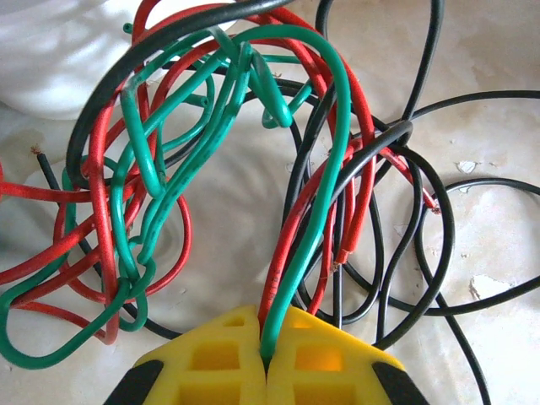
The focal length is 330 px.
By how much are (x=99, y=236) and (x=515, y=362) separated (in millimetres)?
159

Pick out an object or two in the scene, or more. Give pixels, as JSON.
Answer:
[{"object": "green cable", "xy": [314, 221]}, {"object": "red cable", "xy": [286, 254]}]

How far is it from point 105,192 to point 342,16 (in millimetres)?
166

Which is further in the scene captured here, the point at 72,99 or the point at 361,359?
the point at 72,99

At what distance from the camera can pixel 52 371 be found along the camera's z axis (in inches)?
4.79

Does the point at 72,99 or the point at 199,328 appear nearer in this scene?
the point at 199,328

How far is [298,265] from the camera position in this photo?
0.227ft

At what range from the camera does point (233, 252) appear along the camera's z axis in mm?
139

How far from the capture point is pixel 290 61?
161 mm

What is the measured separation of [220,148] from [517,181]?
5.50 inches

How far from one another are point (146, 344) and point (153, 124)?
86 mm

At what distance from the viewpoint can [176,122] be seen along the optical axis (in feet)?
0.515

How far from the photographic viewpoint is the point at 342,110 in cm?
7.4

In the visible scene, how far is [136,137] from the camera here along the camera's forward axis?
0.227ft

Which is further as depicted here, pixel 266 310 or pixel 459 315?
pixel 459 315

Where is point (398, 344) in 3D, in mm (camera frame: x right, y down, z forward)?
(53, 55, 131)

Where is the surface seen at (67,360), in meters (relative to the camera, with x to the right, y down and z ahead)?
(-0.074, 0.058, 0.123)

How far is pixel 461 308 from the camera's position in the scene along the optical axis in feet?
0.436
